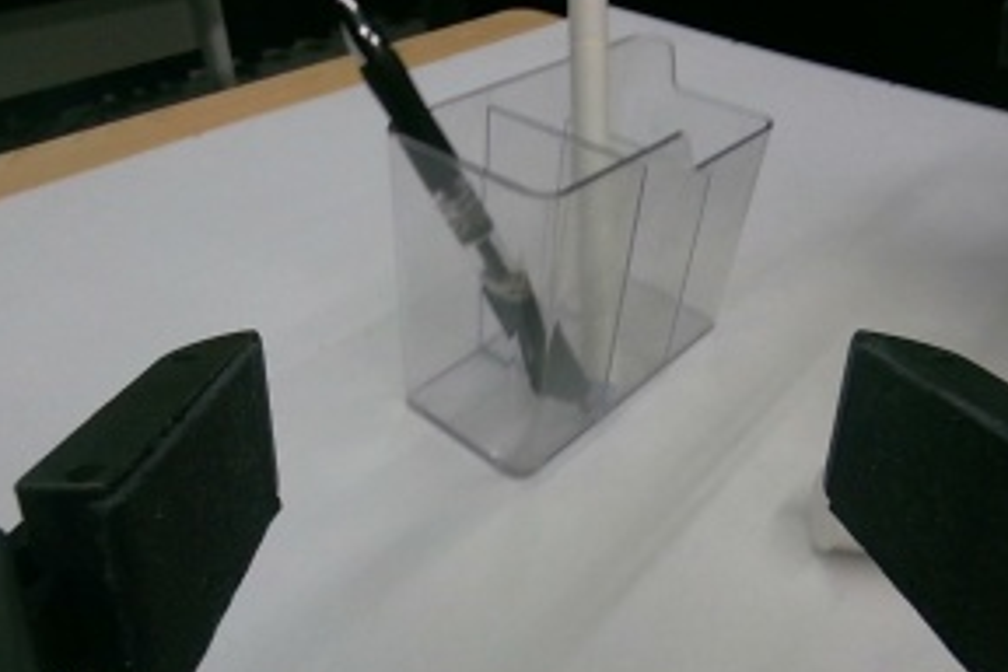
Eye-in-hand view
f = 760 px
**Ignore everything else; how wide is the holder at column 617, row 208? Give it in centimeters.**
Something like 14.5 centimeters.

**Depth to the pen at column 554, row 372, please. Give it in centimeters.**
Somewhere near 22.9 centimeters.

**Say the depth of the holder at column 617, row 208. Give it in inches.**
Its depth is about 8.1 inches.

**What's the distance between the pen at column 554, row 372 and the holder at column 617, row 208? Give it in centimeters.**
Roughly 5.1 centimeters in a straight line.

